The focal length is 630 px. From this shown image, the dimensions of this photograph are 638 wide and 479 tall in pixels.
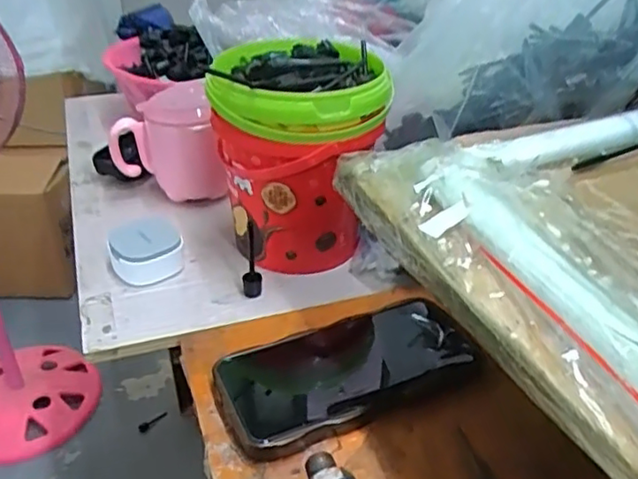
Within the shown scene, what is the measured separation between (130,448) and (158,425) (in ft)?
0.220

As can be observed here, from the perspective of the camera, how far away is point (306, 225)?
1.575 feet

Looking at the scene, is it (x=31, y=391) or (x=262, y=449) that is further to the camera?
(x=31, y=391)

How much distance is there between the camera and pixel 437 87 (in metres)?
0.554

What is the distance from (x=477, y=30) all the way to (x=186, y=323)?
339 millimetres

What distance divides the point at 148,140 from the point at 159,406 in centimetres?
84.5

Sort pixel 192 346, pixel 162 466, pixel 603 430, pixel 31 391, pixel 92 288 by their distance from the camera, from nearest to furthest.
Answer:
pixel 603 430
pixel 192 346
pixel 92 288
pixel 162 466
pixel 31 391

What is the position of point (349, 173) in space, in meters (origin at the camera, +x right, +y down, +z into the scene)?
(0.018, -0.039, 0.372)

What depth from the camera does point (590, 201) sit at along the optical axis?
1.096 feet

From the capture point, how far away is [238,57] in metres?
0.497

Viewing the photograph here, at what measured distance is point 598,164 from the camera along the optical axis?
36.7 centimetres

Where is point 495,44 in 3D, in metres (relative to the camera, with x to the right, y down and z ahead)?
(0.154, -0.170, 0.549)

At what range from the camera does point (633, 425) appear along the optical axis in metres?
0.206

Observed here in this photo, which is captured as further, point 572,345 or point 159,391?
point 159,391

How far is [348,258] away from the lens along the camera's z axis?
51.7 centimetres

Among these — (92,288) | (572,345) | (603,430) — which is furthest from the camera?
(92,288)

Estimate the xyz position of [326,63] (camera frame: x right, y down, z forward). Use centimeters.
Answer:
(0.6, -13.4, 47.8)

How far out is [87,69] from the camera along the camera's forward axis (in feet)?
4.839

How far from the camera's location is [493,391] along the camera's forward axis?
0.399 metres

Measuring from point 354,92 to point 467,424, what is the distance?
230 mm

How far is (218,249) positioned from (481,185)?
0.271 metres

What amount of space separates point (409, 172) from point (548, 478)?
0.601 feet

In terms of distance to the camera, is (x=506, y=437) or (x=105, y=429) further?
(x=105, y=429)
